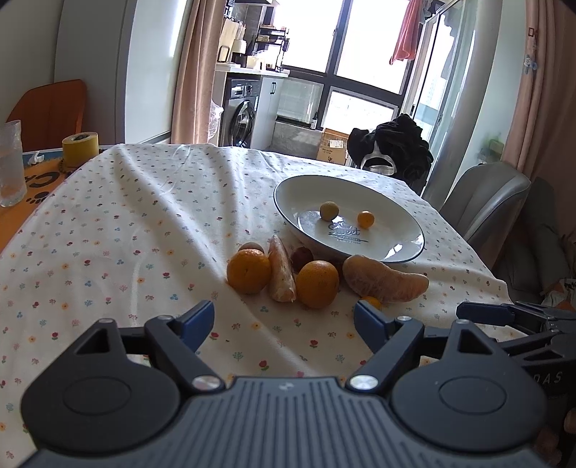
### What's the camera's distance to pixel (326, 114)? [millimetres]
around 2688 mm

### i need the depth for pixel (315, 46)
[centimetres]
around 232 cm

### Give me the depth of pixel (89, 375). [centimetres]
around 5 cm

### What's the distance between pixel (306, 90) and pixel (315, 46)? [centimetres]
around 53 cm

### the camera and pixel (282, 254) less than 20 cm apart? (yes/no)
no

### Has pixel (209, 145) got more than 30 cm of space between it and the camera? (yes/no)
yes

